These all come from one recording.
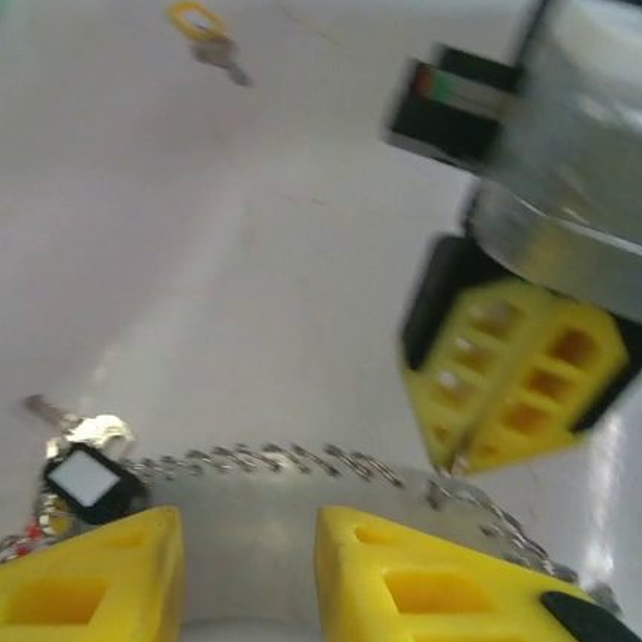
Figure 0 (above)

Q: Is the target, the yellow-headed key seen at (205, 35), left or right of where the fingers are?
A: Left!
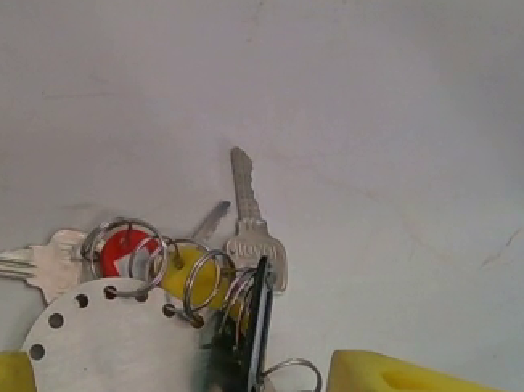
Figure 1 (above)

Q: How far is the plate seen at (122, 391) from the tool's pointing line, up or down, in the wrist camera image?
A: Nudge it 69 millimeters down.
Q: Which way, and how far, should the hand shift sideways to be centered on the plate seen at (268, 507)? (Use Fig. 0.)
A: Probably 8 millimeters right.
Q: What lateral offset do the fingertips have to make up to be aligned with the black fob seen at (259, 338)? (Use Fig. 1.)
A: Around 24 millimeters right.
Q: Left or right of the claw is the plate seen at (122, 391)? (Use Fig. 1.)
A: Easy: left.
